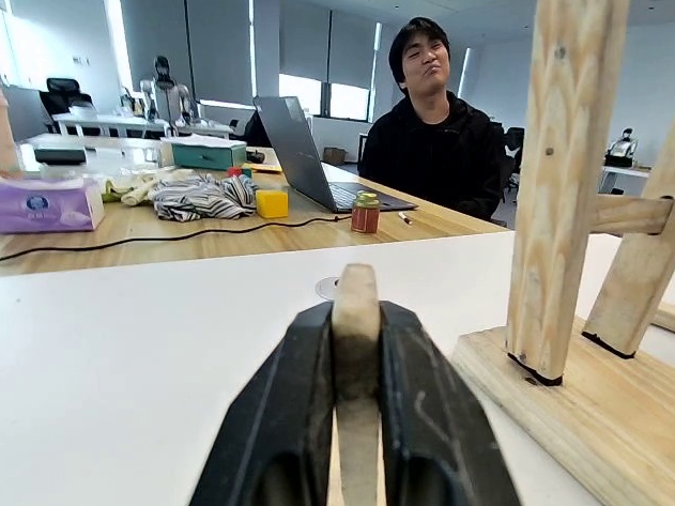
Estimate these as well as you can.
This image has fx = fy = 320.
The camera sees point (x=625, y=414) at a depth of 0.18 m.
Measured from the camera, point (x=597, y=392) is 0.20 m away.
The photo places point (x=522, y=338) at a depth of 0.20 m.
From where the picture was taken, point (x=649, y=266) is about 0.22 m away.
As the crow flies, point (x=597, y=392) to point (x=569, y=25) is 0.21 m.
The z-distance from the camera to point (x=569, y=25) is 0.15 m.
Relative to the camera, point (x=479, y=336) sits at a depth of 0.24 m.
